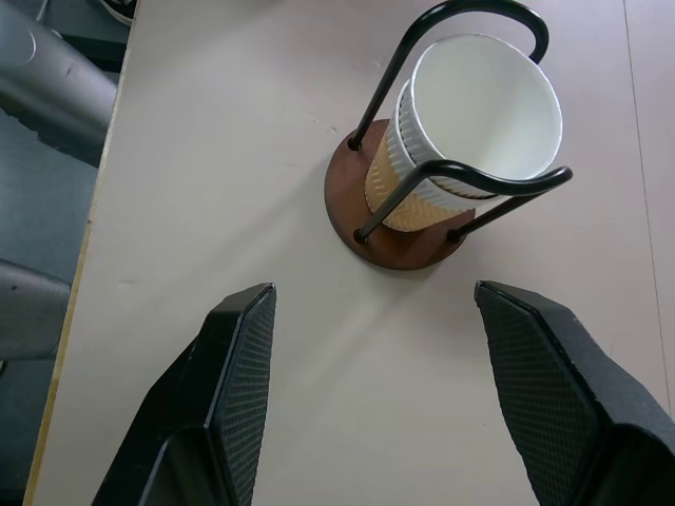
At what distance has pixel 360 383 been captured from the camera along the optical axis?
0.820 feet

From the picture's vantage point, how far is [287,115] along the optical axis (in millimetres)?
283

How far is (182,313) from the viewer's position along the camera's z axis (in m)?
0.24

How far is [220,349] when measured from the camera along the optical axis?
0.07m

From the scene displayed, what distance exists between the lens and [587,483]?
6.2cm

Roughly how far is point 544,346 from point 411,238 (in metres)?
0.20

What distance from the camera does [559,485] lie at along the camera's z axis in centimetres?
6.8

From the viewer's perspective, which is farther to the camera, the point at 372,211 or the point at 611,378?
the point at 372,211

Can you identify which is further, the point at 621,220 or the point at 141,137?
the point at 621,220

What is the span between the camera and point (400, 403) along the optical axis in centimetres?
25.2

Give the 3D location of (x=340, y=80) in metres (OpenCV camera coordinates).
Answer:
(0.006, -0.124, 0.299)

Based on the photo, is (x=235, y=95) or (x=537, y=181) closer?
(x=537, y=181)

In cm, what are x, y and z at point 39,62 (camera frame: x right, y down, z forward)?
(-25.0, -16.3, 35.1)

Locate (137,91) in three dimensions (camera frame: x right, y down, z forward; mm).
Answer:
(-123, -103, 261)

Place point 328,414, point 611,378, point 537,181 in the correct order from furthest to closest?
point 328,414 → point 537,181 → point 611,378

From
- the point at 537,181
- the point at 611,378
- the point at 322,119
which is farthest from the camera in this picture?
the point at 322,119

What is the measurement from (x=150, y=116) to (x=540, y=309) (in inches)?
10.12

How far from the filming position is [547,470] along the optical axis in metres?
0.07

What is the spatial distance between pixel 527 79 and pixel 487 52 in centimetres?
2.4

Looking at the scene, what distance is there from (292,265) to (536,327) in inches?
7.65

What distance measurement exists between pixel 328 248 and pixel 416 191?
0.08 m

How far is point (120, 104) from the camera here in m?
0.26

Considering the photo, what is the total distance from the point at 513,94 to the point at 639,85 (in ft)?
0.84
